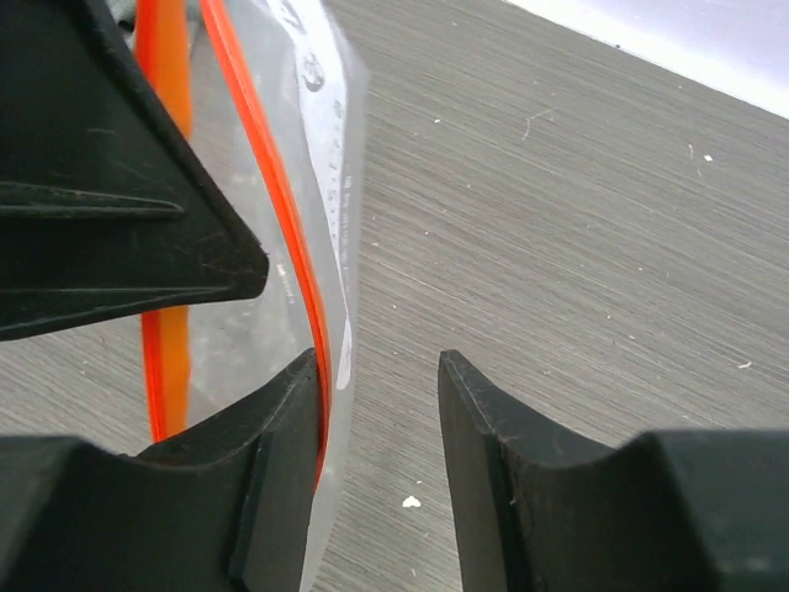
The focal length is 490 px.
sideways alignment to the orange strip near (170, 74) (inches) = left by 2.0
forward gap from the gripper tips along the gripper's pointing direction to the orange strip near (170, 74) (inches) = 1.3
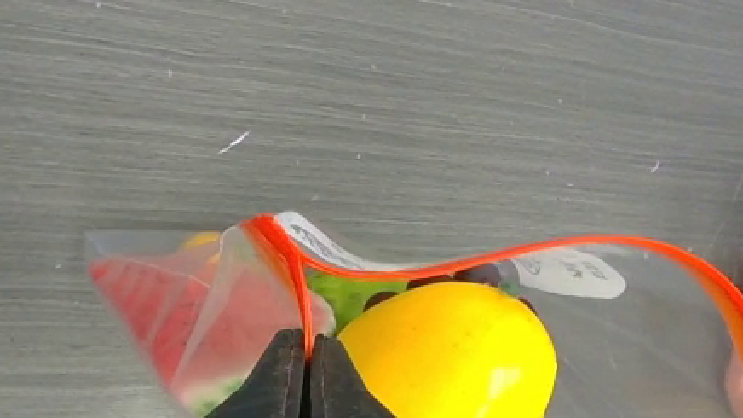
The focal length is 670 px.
sideways alignment to the smooth oval yellow toy fruit near (457, 357) (inches) = right by 1.8
forward gap from the gripper tips along the gripper's pointing direction to the smooth oval yellow toy fruit near (457, 357) (inches) = 1.0
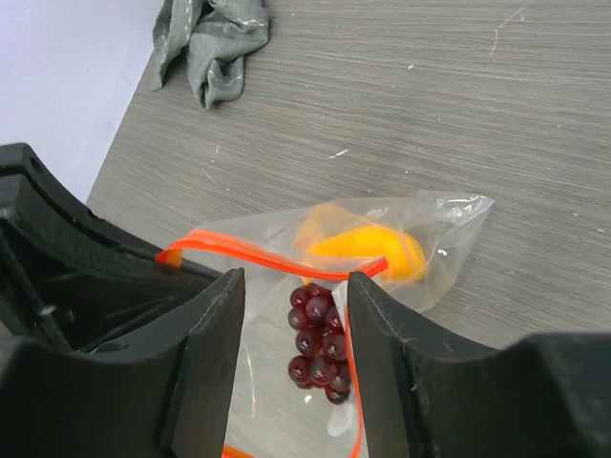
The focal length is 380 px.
sideways alignment to the smooth yellow fruit (inches) = right by 2.4
forward gap from the gripper tips along the gripper's pointing direction to the smooth yellow fruit (inches) = 5.0
